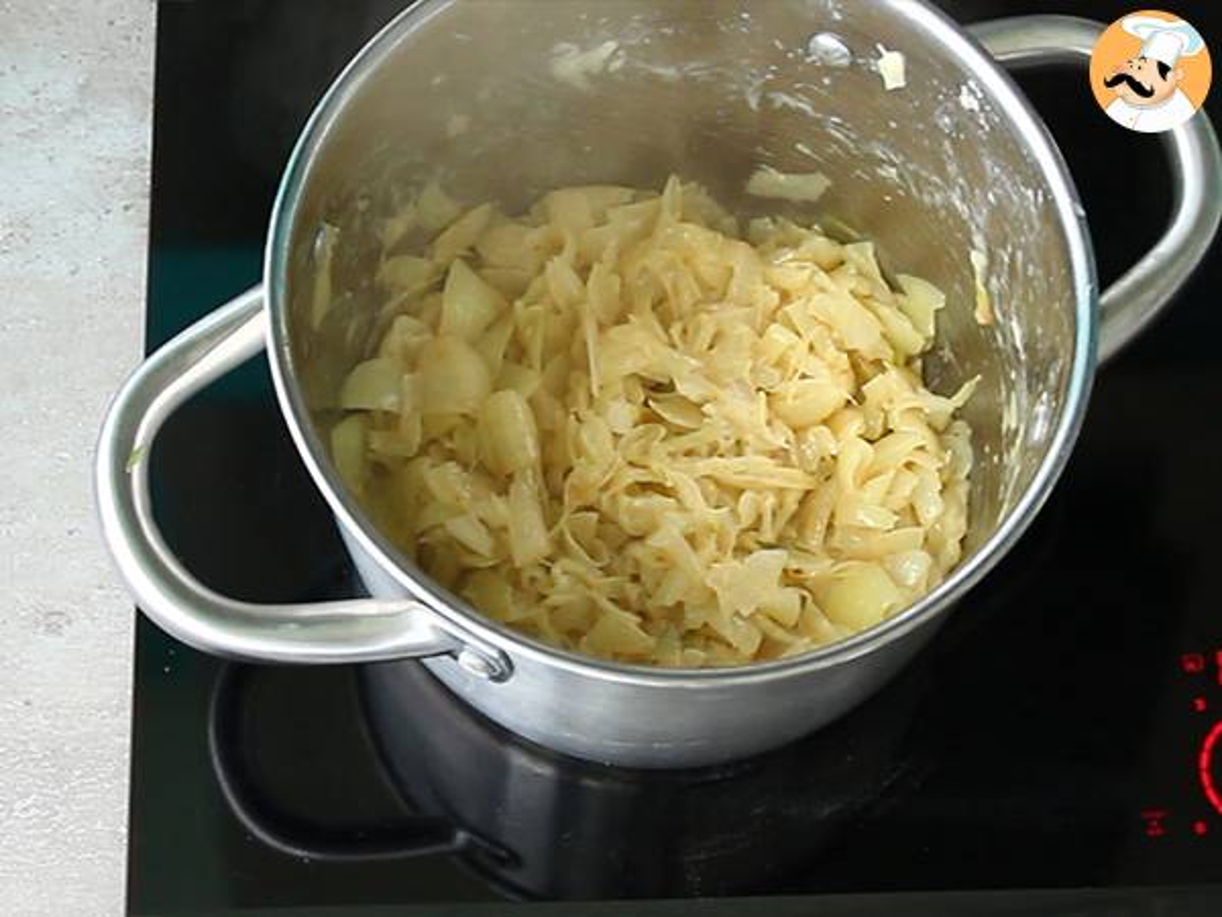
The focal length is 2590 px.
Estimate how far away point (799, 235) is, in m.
0.819
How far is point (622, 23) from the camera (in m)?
0.778
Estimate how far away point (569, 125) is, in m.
0.806
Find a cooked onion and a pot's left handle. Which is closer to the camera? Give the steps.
Cooked onion: at (656, 424), depth ≈ 78.3 cm
Pot's left handle: at (186, 589), depth ≈ 65.9 cm
Compare the depths: 65.9 < 78.3
Closer: pot's left handle
